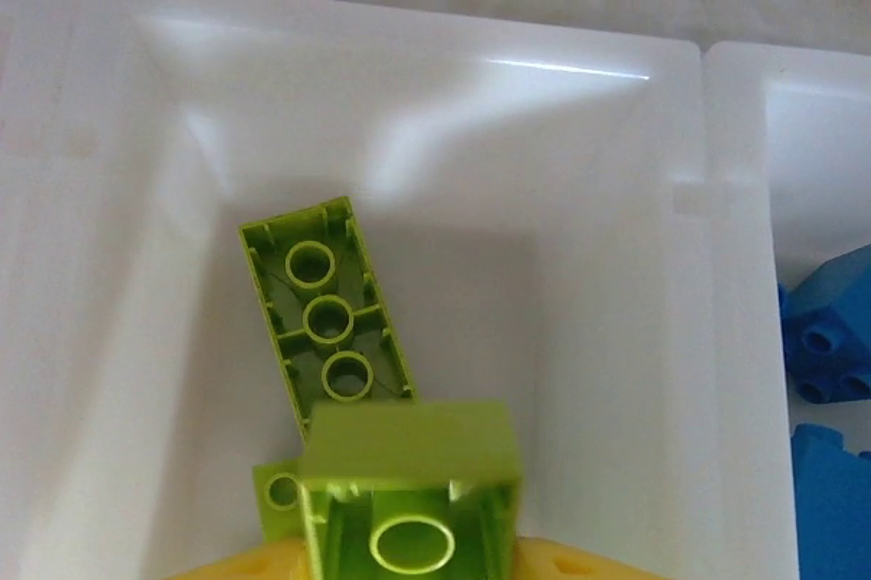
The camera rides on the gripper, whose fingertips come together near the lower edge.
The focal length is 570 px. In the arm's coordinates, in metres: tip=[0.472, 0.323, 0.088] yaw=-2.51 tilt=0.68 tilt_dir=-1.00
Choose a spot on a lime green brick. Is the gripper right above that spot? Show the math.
Lime green brick: at (410, 469)
Going straight down, the gripper lands at: (413, 566)
Error right in the image: about -0.001 m
Error up in the image: about 0.016 m
Image right, in the arm's axes = (cos(yaw), sin(yaw)) = (cos(-2.51), sin(-2.51)) = (-0.807, -0.590)
Image up, in the arm's axes = (-sin(yaw), cos(yaw)) = (0.590, -0.807)
Move = error right * image right + error up * image up = -0.001 * (-0.807, -0.590) + 0.016 * (0.590, -0.807) = (0.010, -0.012) m
Goal = tip + move = (0.472, 0.323) + (0.010, -0.012) = (0.482, 0.311) m
Distance to move = sqrt(0.010^2 + (-0.012)^2) = 0.016 m
Lined up (within 0.02 m)? 0.016 < 0.02, so yes
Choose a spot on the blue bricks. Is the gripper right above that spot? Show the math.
Blue bricks: at (831, 346)
Going straight down, the gripper lands at: (413, 566)
Error right in the image: about 0.122 m
Error up in the image: about 0.050 m
Image right, in the arm's axes = (cos(yaw), sin(yaw)) = (cos(-2.51), sin(-2.51)) = (-0.807, -0.590)
Image up, in the arm's axes = (-sin(yaw), cos(yaw)) = (0.590, -0.807)
Move = error right * image right + error up * image up = 0.122 * (-0.807, -0.590) + 0.050 * (0.590, -0.807) = (-0.069, -0.112) m
Goal = tip + move = (0.472, 0.323) + (-0.069, -0.112) = (0.403, 0.211) m
Distance to move = sqrt((-0.069)^2 + (-0.112)^2) = 0.132 m
Lined up (within 0.02 m)? 0.132 >= 0.02, so no
